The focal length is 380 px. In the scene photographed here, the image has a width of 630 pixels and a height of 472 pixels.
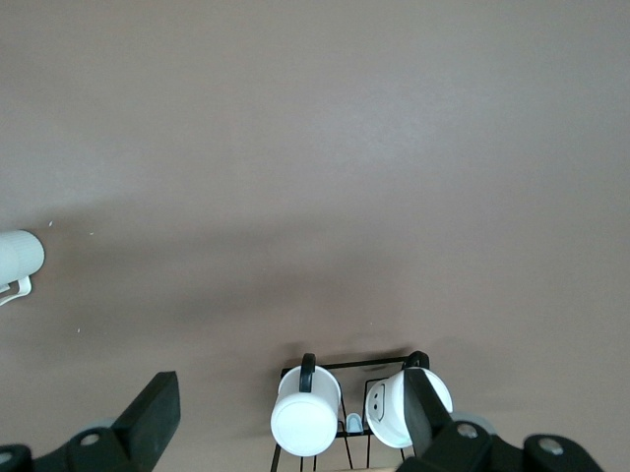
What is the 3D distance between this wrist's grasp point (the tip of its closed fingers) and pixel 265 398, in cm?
54.3

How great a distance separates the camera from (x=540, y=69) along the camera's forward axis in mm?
535

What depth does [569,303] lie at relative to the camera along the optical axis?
59.6cm

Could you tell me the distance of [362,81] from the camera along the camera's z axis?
0.550 meters

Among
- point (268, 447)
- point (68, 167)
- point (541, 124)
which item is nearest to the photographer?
point (541, 124)

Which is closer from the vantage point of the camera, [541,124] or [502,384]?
[541,124]

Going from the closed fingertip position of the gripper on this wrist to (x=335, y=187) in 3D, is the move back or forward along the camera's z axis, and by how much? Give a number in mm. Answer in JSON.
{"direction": "forward", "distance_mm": 418}

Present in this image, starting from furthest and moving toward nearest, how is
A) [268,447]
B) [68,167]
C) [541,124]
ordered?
[268,447] → [68,167] → [541,124]

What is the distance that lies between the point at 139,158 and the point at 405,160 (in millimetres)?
407

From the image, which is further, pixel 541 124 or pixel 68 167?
pixel 68 167

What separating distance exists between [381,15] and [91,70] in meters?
0.435

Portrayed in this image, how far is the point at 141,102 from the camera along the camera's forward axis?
1.875 feet

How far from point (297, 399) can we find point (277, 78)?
1.478 ft

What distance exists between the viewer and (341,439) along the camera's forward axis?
653mm

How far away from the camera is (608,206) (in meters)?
0.565

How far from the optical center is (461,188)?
0.572m

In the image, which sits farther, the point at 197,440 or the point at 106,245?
the point at 197,440

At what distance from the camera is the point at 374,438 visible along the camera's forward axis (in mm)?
648

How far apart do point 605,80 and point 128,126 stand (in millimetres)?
700

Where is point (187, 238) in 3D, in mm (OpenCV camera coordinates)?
(-208, 1, 608)

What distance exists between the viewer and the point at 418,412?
125 mm

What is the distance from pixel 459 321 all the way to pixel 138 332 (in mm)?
533

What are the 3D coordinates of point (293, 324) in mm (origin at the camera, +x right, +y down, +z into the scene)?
(-39, 144, 626)

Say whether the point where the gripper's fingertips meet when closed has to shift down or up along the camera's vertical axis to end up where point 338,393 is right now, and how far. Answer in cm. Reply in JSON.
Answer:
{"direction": "down", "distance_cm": 17.4}

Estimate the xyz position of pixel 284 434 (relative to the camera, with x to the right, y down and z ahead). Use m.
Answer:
(-0.043, 0.258, 0.497)

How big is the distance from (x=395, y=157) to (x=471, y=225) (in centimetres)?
15.7

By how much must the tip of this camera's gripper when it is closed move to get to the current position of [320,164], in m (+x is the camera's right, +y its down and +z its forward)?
(0.015, -0.170, 0.412)
